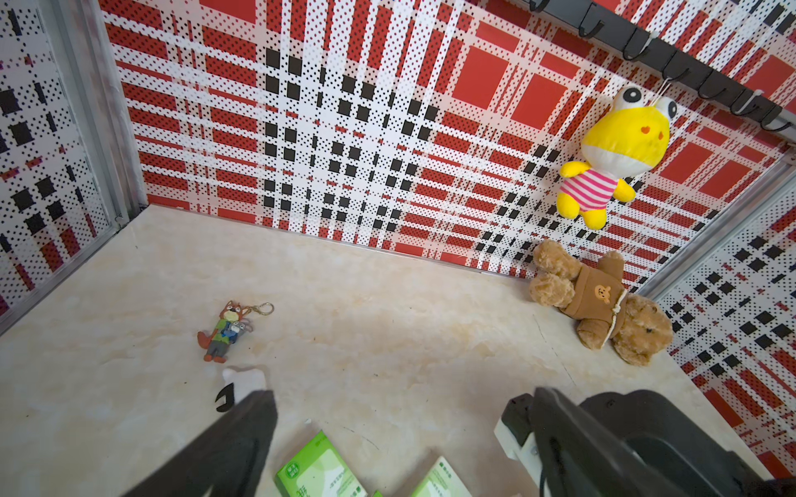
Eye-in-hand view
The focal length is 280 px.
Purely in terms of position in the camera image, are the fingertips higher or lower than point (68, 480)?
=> Higher.
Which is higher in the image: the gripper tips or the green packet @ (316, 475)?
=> The gripper tips.
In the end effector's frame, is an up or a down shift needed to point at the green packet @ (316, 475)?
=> Down.
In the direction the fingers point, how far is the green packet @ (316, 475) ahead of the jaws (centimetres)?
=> 8.2 cm.
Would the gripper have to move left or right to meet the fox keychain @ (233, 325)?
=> Left.
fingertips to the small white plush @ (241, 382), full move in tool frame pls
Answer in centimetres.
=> 17.5 cm to the left; 17.6 cm down; 14.7 cm forward.
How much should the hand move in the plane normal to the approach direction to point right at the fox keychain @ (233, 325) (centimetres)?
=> 21.5 cm to the left; 16.0 cm down.
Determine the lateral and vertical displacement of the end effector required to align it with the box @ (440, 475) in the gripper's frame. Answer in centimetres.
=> 4.3 cm to the right; 25.6 cm down.
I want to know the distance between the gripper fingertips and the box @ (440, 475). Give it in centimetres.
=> 27.8 cm.
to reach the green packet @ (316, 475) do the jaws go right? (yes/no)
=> No.
